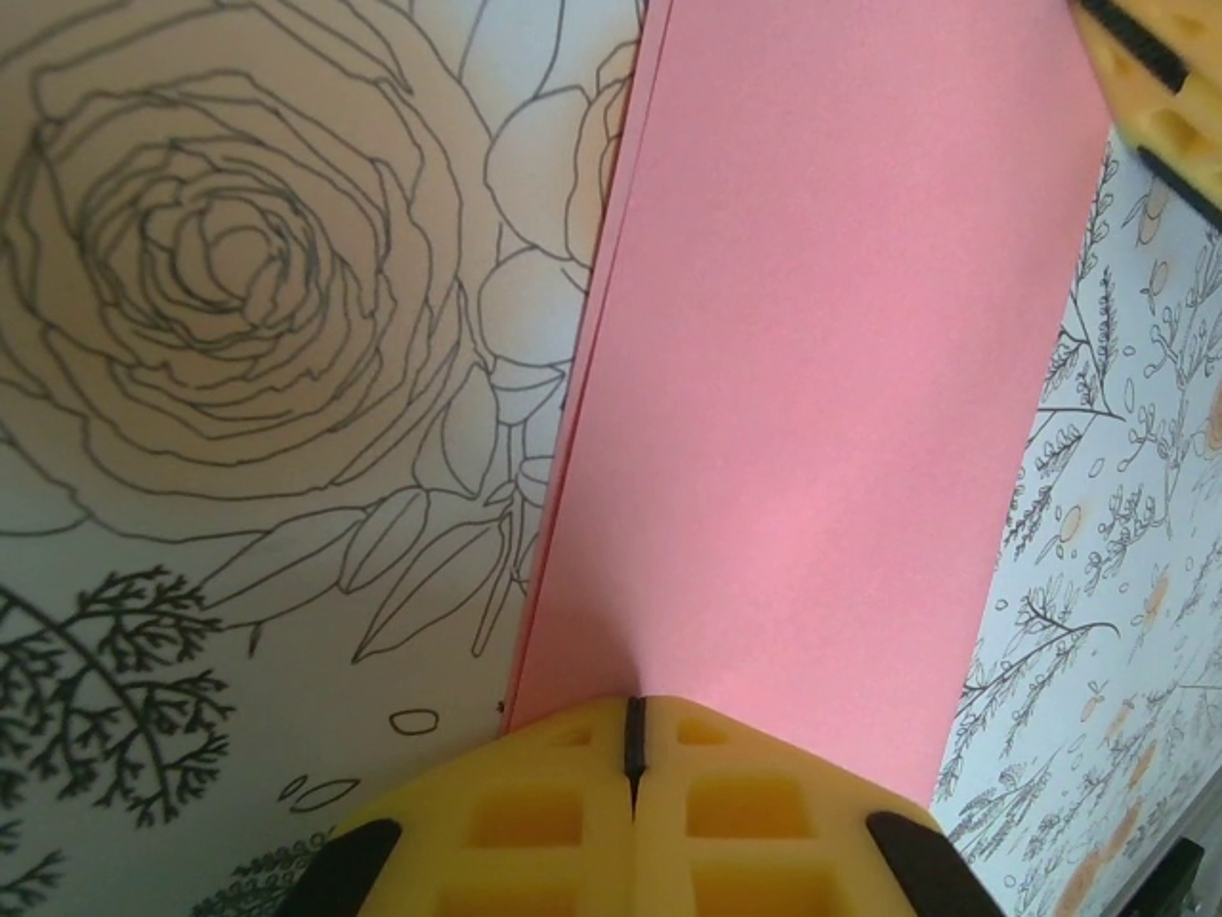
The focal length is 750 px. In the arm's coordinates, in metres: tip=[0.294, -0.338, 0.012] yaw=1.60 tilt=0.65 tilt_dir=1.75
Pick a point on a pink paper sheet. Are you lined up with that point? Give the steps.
Pink paper sheet: at (854, 182)
Where the gripper would land if it went straight down: (625, 726)
Error right in the picture: about 0.034 m
Error up in the picture: about 0.064 m
Picture right, in the arm's axes = (cos(yaw), sin(yaw)) = (cos(1.60), sin(1.60)) = (-0.029, 1.000)
Picture up, in the arm's axes = (-sin(yaw), cos(yaw)) = (-1.000, -0.029)
Move = error right * picture right + error up * picture up = 0.034 * (-0.029, 1.000) + 0.064 * (-1.000, -0.029) = (-0.065, 0.032) m
Target = tip + move = (0.294, -0.338) + (-0.065, 0.032) = (0.229, -0.306) m
Length of the move = sqrt((-0.065)^2 + 0.032^2) = 0.072 m
Lined up (within 0.02 m)? 0.072 >= 0.02, so no
